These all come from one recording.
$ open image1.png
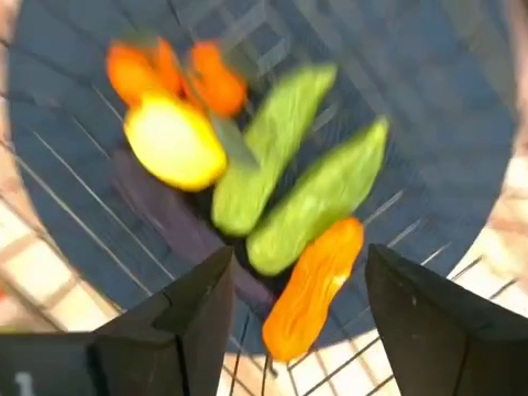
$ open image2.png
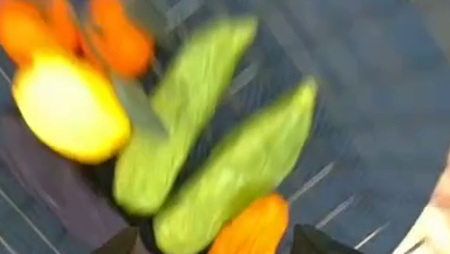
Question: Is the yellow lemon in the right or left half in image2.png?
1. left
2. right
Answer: 1

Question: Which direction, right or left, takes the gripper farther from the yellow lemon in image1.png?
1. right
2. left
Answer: 1

